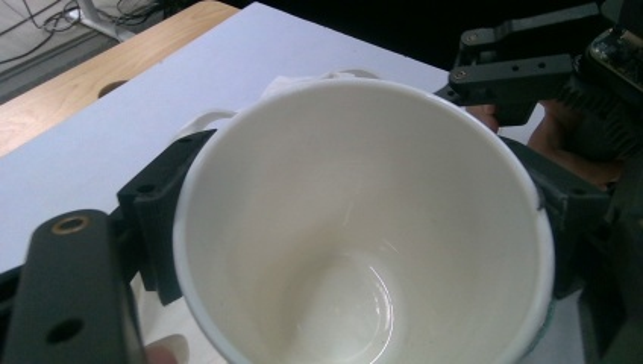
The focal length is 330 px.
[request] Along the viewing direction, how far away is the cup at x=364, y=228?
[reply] approx. 121 mm
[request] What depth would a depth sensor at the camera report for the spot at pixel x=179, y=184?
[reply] approx. 76 mm
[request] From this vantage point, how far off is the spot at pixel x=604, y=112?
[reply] approx. 138 mm
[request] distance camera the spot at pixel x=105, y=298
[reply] approx. 50 mm
